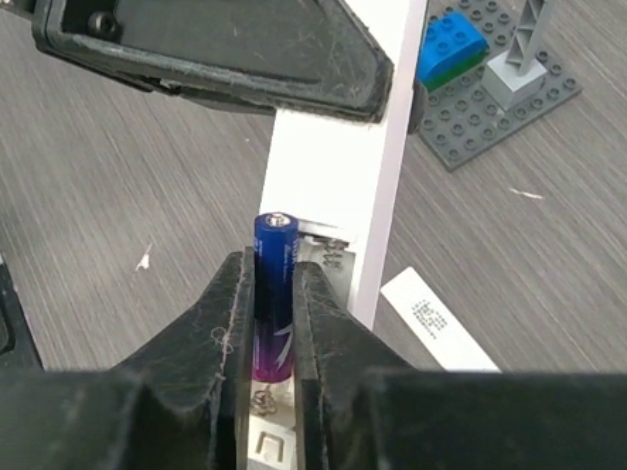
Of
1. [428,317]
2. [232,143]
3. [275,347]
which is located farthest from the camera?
[232,143]

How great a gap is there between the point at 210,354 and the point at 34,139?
1.635 feet

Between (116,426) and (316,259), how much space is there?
0.112 metres

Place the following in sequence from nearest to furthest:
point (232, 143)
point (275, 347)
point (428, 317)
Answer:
point (275, 347) → point (428, 317) → point (232, 143)

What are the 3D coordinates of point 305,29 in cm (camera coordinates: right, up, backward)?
(-0.2, 4.7, -13.8)

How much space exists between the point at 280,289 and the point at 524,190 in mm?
366

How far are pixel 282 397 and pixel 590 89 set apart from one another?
0.440 meters

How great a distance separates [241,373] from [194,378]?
11 mm

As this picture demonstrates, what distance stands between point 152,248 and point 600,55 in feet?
1.289

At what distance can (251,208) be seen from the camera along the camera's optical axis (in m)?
0.477

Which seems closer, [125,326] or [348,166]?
[348,166]

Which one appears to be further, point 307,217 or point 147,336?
point 147,336

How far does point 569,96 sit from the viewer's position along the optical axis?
48.1 centimetres

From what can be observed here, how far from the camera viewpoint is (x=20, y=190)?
1.644ft

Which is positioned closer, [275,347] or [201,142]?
[275,347]

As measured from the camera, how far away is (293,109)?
0.479ft

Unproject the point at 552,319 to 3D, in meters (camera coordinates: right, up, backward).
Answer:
(0.163, -0.057, -0.429)

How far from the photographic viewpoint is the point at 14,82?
541 millimetres

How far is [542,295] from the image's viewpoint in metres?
0.435

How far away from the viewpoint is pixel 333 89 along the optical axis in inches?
5.33

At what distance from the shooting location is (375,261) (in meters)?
0.148

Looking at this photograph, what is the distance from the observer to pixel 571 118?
48.1 centimetres

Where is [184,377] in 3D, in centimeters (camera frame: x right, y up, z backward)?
(-1.6, -1.8, -7.8)
